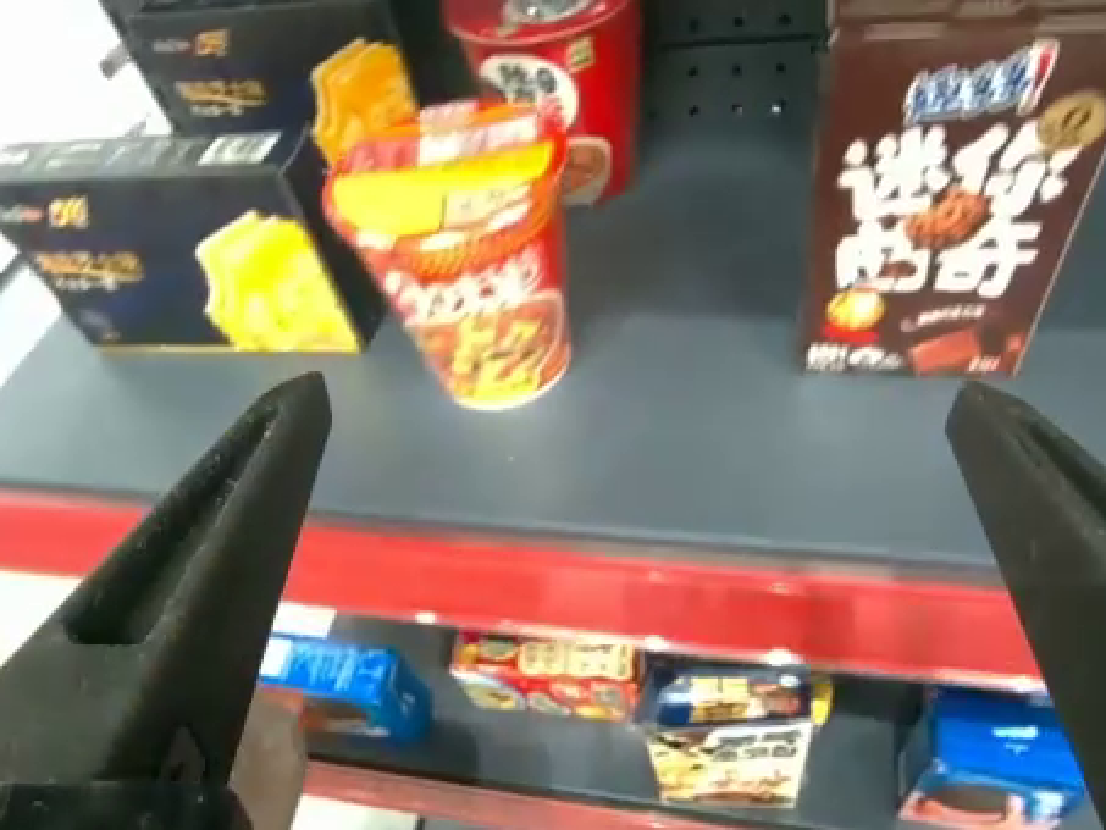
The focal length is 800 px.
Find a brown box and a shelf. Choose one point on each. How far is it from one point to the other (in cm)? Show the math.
Brown box: at (968, 181), depth ≈ 26.9 cm
Shelf: at (723, 465), depth ≈ 32.9 cm
Gap across the image ≈ 12.0 cm
Depth gap = 32.9 - 26.9 = 6.0 cm
Total distance = sqrt(gap across the image^2 + depth gap^2) = sqrt(12.0^2 + 6.0^2) = 13.4 cm
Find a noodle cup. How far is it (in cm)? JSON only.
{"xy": [479, 257], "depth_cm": 28.7}
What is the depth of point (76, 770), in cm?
6.5
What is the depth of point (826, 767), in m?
0.646
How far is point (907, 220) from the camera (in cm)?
28.4
